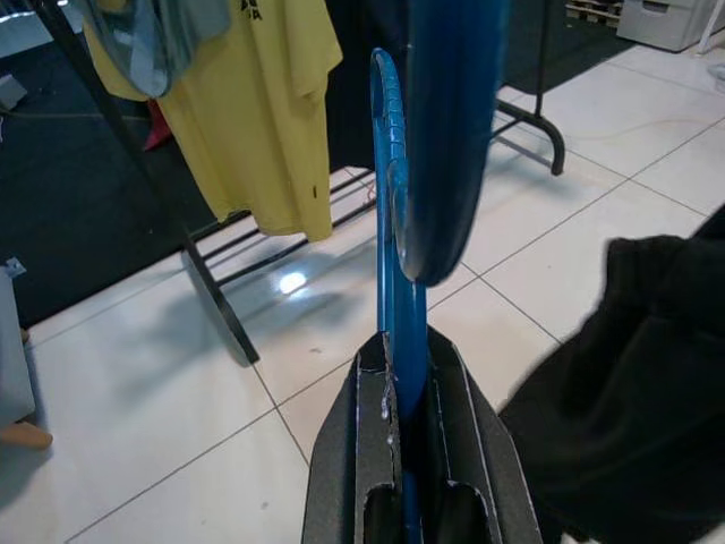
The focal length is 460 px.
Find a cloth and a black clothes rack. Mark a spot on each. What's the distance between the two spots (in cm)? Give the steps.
Cloth: at (245, 108), depth: about 75.8 cm
Black clothes rack: at (64, 40), depth: about 68.2 cm
Offset in the image plane: about 26.4 cm
Depth offset = 75.8 - 68.2 = 7.6 cm
Straight-line distance = sqrt(offset in the image plane^2 + depth offset^2) = sqrt(26.4^2 + 7.6^2) = 27.5 cm
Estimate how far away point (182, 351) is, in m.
1.002
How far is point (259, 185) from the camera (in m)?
0.869
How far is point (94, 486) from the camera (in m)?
0.836
